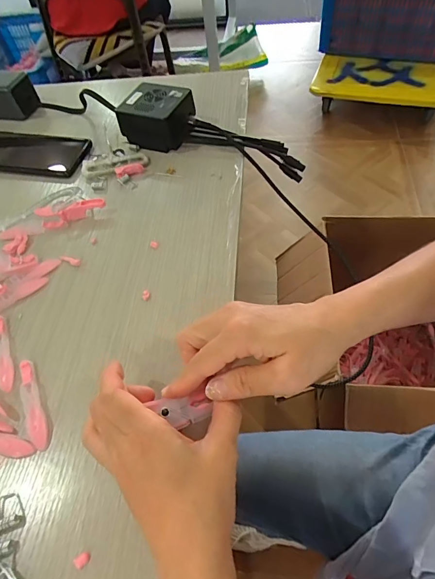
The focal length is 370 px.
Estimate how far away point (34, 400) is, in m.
0.299
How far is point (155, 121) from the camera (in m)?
0.463
